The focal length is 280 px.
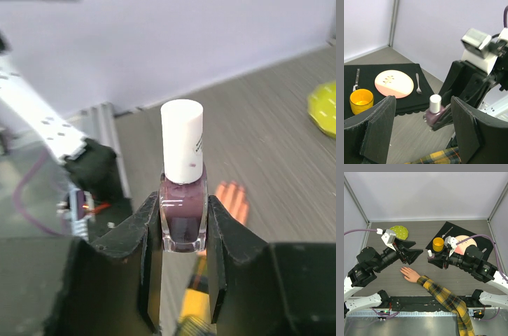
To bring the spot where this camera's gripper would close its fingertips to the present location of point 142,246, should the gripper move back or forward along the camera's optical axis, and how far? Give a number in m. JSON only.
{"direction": "back", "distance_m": 0.071}

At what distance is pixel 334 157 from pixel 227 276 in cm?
56.8

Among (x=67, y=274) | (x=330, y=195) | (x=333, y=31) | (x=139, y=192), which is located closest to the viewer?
(x=67, y=274)

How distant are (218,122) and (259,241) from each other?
605 millimetres

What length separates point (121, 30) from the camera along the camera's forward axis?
66.1cm

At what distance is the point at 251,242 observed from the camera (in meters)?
0.078

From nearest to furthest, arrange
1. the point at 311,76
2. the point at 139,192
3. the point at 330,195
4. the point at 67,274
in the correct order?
the point at 67,274
the point at 330,195
the point at 139,192
the point at 311,76

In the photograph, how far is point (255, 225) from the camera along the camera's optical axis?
1.604ft

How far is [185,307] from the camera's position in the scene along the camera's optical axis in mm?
396

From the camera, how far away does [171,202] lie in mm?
110

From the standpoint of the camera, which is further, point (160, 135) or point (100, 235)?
point (160, 135)

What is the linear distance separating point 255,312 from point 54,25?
28.14 inches

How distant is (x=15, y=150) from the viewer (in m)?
0.771

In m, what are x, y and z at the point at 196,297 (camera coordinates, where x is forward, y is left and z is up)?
(0.394, -0.042, -0.189)

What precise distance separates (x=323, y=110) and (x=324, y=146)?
100 mm

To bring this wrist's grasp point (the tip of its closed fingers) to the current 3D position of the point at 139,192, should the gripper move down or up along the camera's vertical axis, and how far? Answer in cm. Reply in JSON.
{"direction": "down", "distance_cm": 3.5}

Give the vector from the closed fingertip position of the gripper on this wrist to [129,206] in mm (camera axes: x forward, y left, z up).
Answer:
(422, 87, -62)

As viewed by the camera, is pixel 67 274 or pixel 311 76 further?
pixel 311 76

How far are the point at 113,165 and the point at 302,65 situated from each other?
0.580m

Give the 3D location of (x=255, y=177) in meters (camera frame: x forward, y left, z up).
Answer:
(0.547, -0.178, -0.021)

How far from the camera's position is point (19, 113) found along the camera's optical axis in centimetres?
45.0

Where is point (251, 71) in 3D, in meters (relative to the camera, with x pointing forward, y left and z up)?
(0.755, -0.235, 0.274)

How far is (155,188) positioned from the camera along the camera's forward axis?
1.932 feet

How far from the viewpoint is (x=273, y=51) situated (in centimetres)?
80.3

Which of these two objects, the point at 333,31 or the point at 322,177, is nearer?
the point at 322,177

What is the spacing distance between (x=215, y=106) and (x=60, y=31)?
398mm

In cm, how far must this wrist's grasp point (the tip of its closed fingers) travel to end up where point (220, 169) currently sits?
44.3
